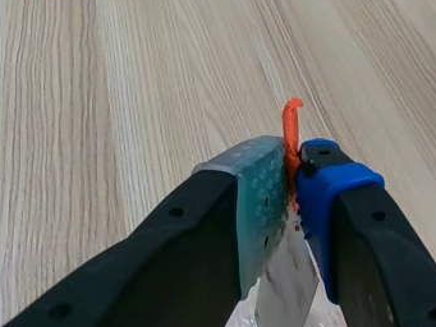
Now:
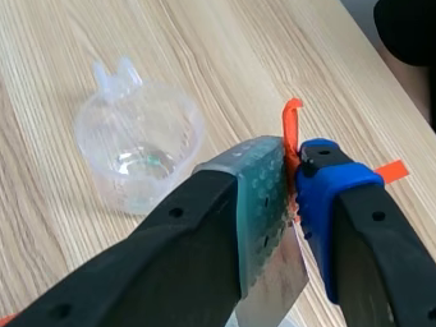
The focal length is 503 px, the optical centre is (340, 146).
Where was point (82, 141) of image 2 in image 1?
hidden
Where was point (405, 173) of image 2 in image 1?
out of view
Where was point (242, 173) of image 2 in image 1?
on the gripper
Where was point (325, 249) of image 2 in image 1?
on the gripper
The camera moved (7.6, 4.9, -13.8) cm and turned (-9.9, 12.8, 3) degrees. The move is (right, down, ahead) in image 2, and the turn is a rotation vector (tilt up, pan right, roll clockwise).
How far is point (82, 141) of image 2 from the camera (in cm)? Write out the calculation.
In image 1: hidden, so can't triangulate
Depth by eye ~ 37.5 cm
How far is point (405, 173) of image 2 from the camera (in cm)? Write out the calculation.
In image 1: out of view, so can't triangulate
Depth by eye ~ 54.5 cm
